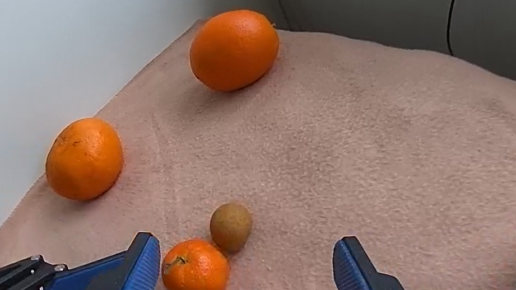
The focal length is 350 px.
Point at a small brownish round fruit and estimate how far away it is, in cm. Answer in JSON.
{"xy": [229, 223], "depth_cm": 18.9}
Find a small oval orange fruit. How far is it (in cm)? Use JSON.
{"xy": [195, 268], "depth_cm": 17.0}
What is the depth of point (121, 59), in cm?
34.6
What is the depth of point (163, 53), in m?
0.378
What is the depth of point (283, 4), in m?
0.483
